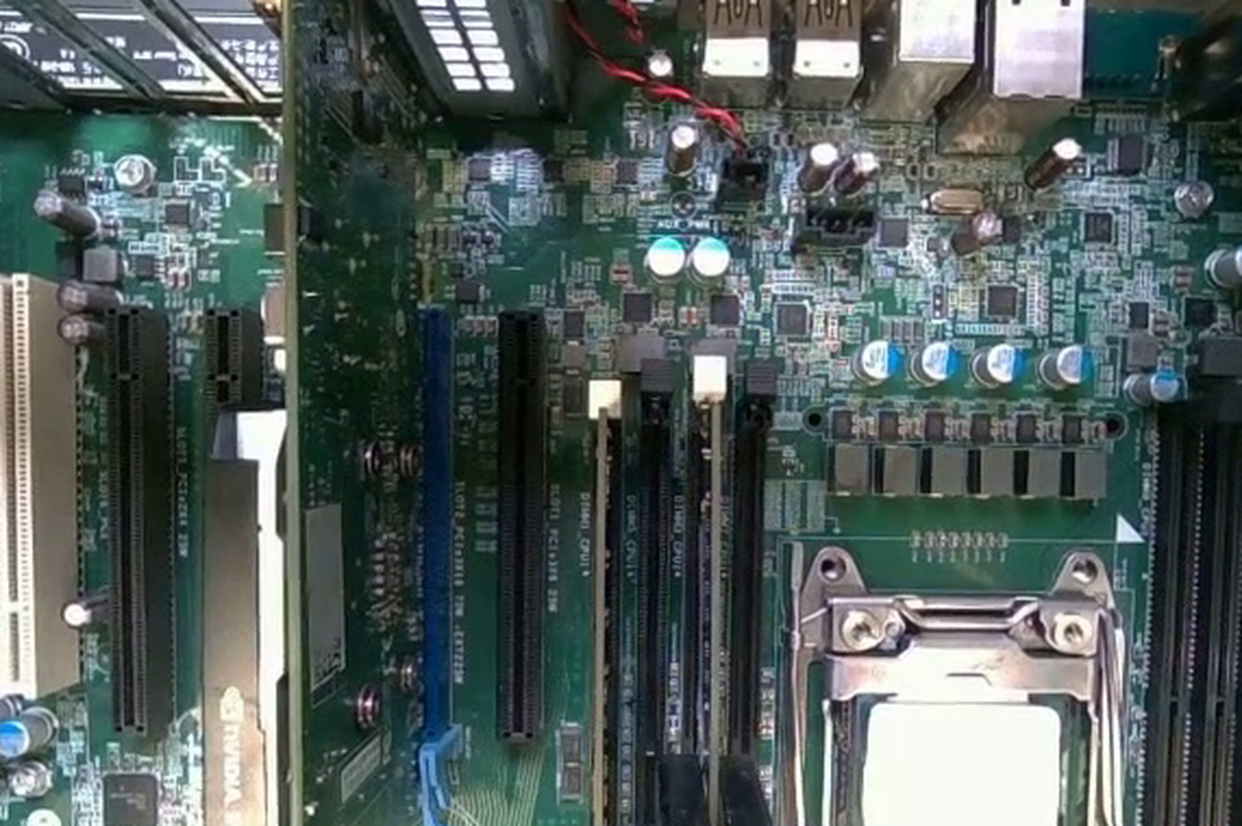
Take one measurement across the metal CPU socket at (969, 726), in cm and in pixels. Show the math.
Physical span: about 6.5 cm
Edges: (831, 724), (1122, 729)
Apparent span = sqrt((1122 - 831)^2 + (729 - 724)^2) = 291 px
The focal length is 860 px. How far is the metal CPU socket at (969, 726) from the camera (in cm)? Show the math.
Depth = focal length * physical span / apparent span = 860 * 6.5 / 291 = 19.2 cm
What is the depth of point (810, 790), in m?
0.187
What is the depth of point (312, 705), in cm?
12.1
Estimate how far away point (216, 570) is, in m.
0.118
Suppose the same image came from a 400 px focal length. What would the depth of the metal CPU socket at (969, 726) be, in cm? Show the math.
Depth = focal length * physical span / apparent span = 400 * 6.5 / 291 = 8.9 cm
